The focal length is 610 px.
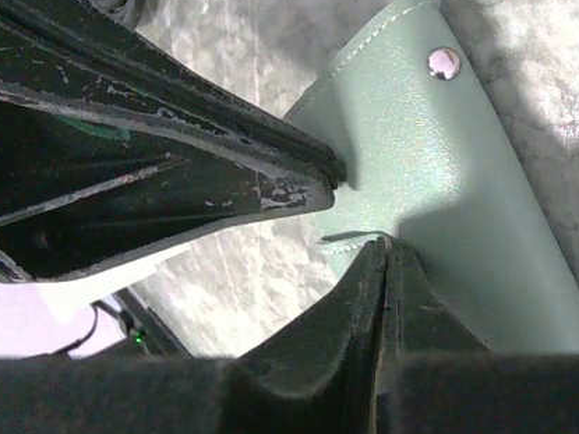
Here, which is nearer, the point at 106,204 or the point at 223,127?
the point at 223,127

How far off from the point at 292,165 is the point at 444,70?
0.044m

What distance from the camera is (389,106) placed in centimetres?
13.2

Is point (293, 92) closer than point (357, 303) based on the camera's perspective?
No

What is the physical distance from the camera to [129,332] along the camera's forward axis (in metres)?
0.667

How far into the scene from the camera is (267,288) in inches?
11.89

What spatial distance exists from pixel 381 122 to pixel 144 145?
55 millimetres

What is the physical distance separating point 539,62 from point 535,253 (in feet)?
0.131

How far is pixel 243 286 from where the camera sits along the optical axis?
0.334 m

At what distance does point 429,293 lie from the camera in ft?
0.343

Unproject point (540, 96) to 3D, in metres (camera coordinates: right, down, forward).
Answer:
(0.049, -0.023, 0.111)

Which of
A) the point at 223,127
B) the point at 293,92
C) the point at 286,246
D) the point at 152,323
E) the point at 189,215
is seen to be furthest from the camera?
the point at 152,323

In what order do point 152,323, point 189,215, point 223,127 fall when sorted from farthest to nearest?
1. point 152,323
2. point 189,215
3. point 223,127

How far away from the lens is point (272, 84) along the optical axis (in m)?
0.207

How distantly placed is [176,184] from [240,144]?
0.076 ft

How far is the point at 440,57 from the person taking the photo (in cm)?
11.9

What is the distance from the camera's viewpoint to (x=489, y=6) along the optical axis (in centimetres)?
11.3

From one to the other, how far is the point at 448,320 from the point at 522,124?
50 millimetres

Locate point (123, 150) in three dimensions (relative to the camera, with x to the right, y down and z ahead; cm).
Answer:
(-3.8, -1.6, 15.0)

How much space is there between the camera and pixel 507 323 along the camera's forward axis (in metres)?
0.132

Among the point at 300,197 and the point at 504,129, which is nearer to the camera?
the point at 504,129

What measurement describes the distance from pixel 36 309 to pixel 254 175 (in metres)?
0.788

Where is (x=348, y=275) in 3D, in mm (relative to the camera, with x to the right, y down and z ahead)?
(11, 11, 118)
